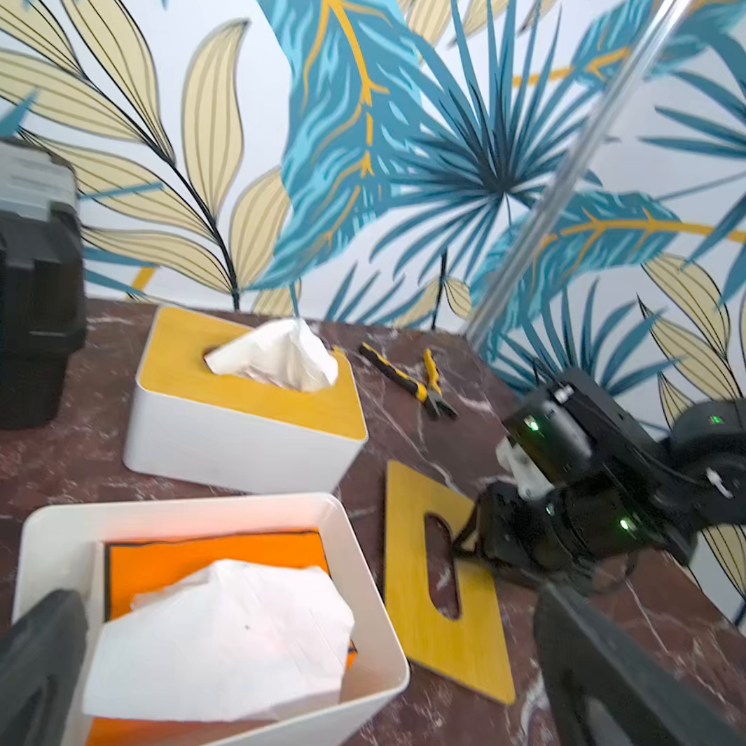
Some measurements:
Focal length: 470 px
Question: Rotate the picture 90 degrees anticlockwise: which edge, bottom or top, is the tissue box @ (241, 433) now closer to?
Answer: bottom

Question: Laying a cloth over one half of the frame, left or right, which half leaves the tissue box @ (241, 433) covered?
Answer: left

